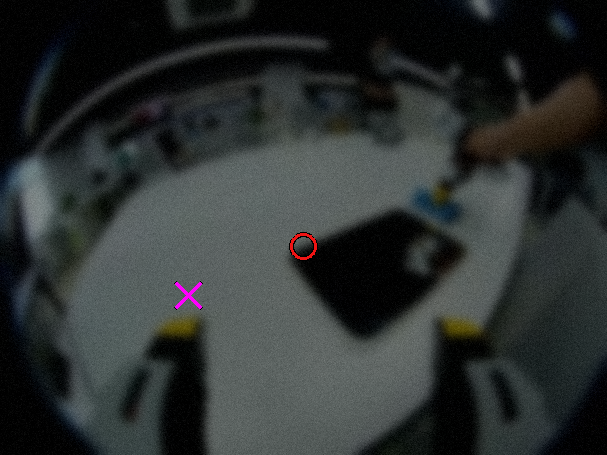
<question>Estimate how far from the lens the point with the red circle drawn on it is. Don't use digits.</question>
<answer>two hundred eighty-six millimetres</answer>
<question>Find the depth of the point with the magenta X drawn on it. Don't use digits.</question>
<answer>two hundred twenty-three millimetres</answer>
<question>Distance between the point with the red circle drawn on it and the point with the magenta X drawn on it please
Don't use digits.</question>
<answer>one hundred seventy-eight millimetres</answer>
